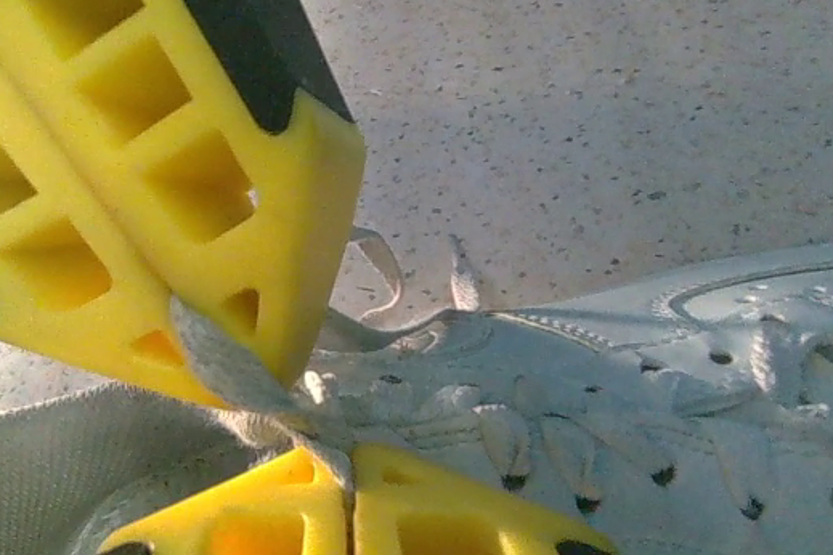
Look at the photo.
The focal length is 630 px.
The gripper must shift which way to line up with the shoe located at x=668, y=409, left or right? Right.
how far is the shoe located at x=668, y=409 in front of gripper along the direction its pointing 0.015 meters.
